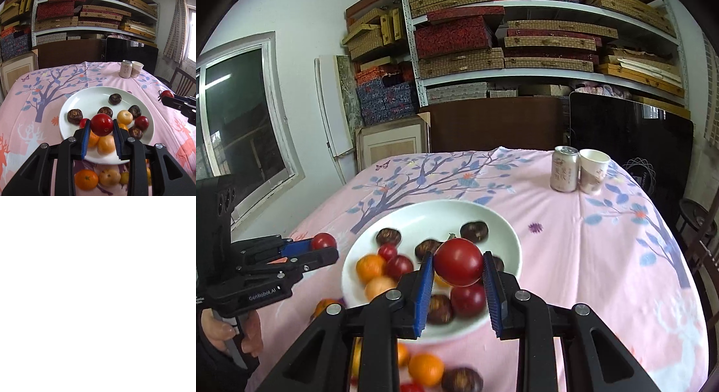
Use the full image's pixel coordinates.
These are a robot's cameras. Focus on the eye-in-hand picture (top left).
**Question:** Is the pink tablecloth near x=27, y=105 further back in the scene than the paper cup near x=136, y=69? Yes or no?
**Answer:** No.

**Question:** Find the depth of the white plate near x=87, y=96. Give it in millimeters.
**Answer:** Close to 308 mm.

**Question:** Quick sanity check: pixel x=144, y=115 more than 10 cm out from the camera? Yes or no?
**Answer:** Yes.

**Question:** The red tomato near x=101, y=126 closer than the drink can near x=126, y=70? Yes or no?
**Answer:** Yes.

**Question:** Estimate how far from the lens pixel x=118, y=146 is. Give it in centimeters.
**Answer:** Approximately 7.3 cm.

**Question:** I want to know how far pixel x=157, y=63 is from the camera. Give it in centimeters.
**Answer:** Approximately 138.0 cm.

